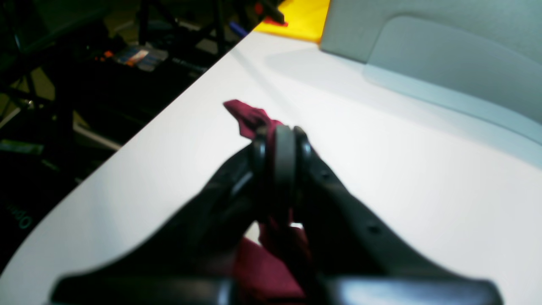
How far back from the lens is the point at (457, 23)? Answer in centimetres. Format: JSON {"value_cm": 35.4}
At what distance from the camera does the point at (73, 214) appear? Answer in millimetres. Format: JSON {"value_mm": 254}
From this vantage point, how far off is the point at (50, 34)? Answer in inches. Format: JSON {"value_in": 11.4}
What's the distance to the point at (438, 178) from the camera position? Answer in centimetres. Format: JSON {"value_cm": 31.5}
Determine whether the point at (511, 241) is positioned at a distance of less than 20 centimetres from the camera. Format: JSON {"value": false}
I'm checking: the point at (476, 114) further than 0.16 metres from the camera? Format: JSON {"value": true}
